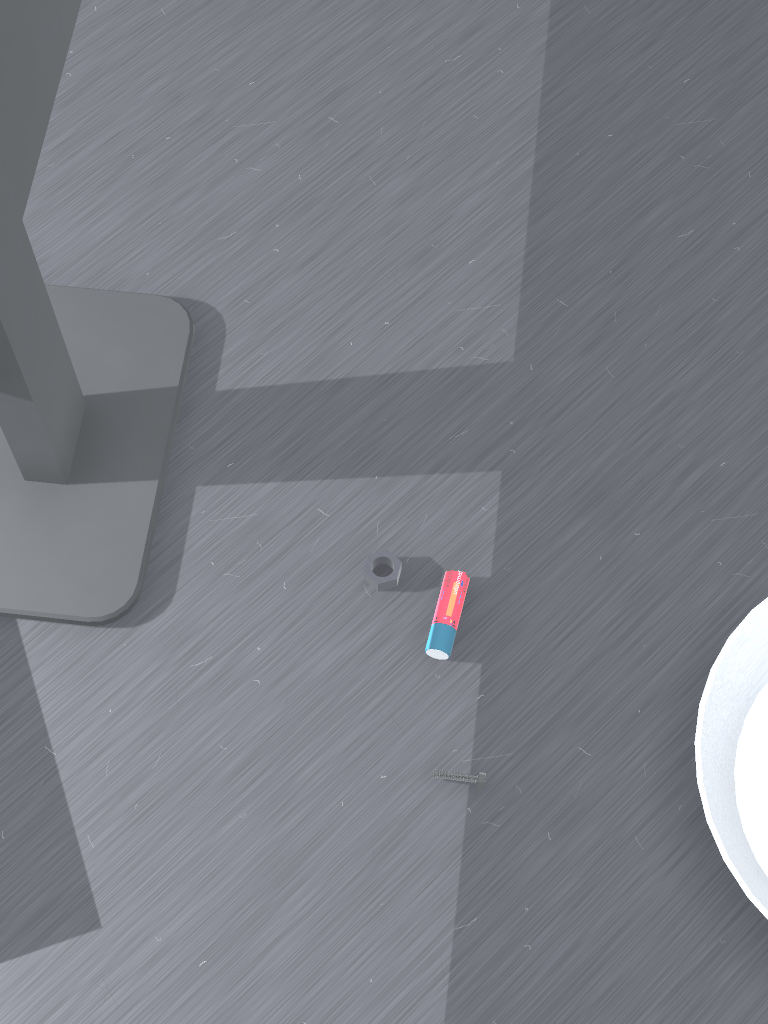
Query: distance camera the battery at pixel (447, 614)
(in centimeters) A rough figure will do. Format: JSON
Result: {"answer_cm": 92}
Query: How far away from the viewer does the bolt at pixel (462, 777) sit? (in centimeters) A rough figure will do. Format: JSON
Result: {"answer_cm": 89}
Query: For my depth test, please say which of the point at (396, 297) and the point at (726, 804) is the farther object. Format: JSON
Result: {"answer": "point at (396, 297)"}
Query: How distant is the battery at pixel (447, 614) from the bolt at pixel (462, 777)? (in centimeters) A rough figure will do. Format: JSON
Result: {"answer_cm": 9}
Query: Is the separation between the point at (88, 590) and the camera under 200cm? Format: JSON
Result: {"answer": true}
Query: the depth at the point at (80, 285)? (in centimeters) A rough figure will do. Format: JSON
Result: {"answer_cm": 104}
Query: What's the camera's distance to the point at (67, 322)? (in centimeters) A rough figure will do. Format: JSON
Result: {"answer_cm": 102}
